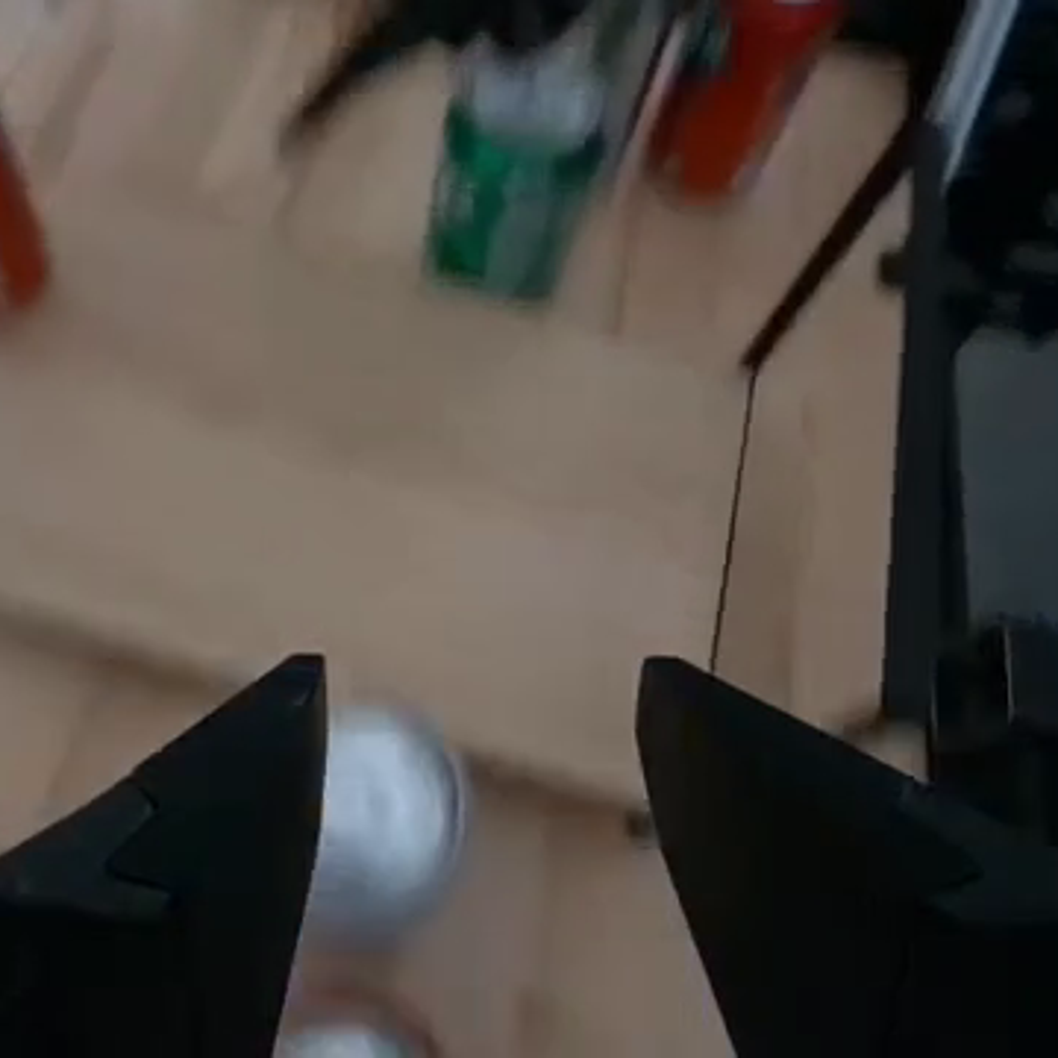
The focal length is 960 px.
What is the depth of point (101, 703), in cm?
35.9
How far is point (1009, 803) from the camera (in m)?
0.367
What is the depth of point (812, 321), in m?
0.472
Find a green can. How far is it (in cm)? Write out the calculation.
Location: (524, 142)
Edge pixels: (446, 146), (588, 193)
Size in pixels = sqrt((588 - 446)**2 + (193 - 146)**2) = 150 px
True size ~ 5.9 cm
Depth = focal length * true size / size in pixels = 960 * 5.9 / 150 = 37.8 cm
